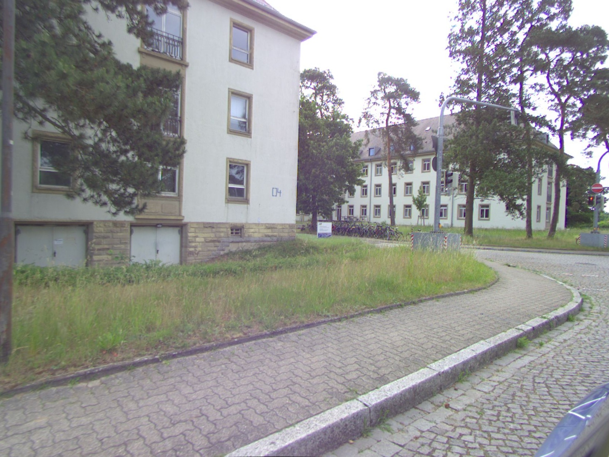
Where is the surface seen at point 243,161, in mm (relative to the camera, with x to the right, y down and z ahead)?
(-3251, -3421, 19763)

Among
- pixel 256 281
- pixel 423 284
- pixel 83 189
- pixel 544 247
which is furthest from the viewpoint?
pixel 544 247

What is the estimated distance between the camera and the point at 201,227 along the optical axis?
1824cm

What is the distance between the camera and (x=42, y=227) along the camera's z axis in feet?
45.7

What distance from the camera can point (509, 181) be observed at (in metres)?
25.0

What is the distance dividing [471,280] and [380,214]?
58465 mm

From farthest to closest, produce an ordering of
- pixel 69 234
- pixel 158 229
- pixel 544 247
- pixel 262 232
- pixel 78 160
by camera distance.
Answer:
pixel 544 247 > pixel 262 232 > pixel 158 229 > pixel 69 234 > pixel 78 160

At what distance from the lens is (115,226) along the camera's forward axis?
15444mm

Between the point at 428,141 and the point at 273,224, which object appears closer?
the point at 273,224

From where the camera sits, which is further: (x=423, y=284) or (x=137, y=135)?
(x=137, y=135)

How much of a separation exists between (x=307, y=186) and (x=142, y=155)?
23969mm

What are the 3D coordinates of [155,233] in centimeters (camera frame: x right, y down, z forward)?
(-690, 22, 1705)

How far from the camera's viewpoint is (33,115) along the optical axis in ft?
21.5

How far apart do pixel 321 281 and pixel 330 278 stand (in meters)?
0.27

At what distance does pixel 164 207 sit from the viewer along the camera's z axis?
16.8 meters

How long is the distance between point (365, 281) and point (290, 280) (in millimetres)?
1335

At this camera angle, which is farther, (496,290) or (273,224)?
(273,224)

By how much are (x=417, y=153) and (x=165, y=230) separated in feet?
168

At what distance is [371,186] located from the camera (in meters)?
67.6

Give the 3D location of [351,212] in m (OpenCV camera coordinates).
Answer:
(8.63, -2.88, 71.03)

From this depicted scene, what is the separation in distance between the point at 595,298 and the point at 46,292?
423 inches

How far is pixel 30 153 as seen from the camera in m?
13.3

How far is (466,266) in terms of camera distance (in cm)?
961
